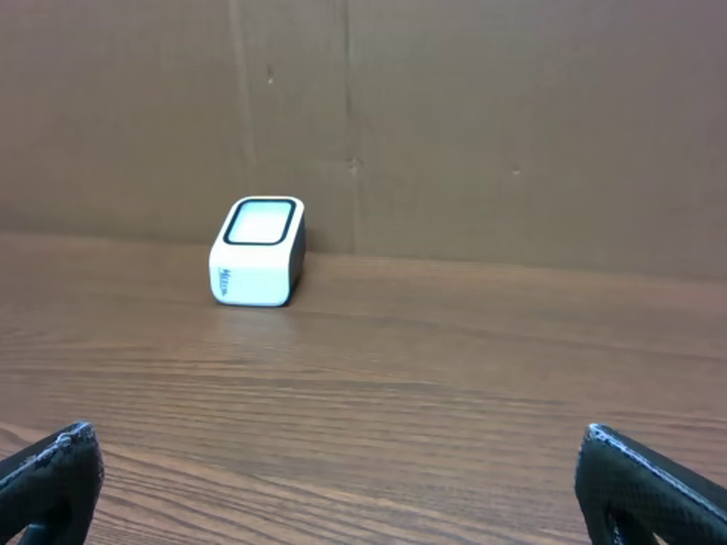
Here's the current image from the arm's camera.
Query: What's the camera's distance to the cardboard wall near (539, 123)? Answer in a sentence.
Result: The camera is 21.4 inches from the cardboard wall near (539, 123).
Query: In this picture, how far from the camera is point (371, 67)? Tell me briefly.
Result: Around 22.0 inches.
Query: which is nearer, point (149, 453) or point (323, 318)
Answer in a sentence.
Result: I'd say point (149, 453).
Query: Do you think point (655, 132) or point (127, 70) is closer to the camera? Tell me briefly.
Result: Closer: point (655, 132)
